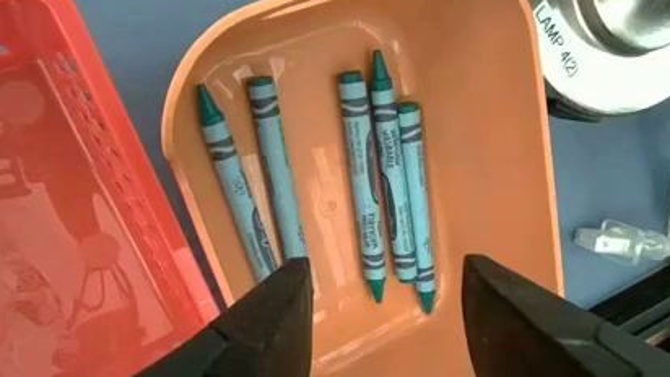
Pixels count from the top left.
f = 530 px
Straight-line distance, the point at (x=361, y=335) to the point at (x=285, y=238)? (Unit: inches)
2.4 in

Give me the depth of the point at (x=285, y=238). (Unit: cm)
18.9 cm

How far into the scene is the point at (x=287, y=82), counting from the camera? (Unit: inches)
7.1 in

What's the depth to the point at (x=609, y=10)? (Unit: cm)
18.0 cm

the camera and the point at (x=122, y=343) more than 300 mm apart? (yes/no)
no

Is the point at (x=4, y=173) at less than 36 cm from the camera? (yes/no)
yes

